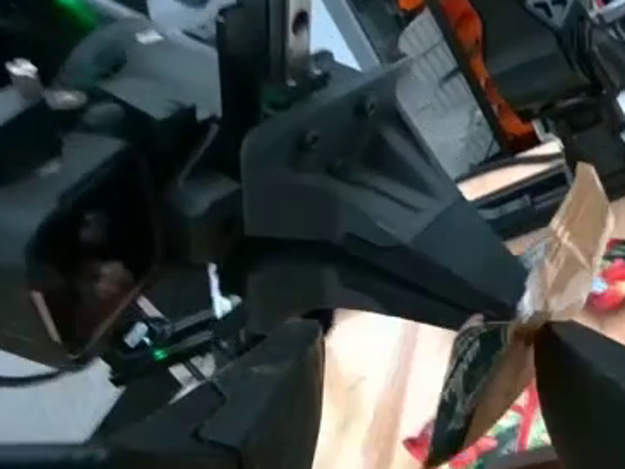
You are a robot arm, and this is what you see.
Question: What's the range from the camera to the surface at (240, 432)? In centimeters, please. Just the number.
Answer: 6.2

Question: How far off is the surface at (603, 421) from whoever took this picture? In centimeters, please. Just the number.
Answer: 7.4

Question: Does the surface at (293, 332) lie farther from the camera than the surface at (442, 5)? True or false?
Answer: False.

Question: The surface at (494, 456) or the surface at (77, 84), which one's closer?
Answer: surface at (77, 84)

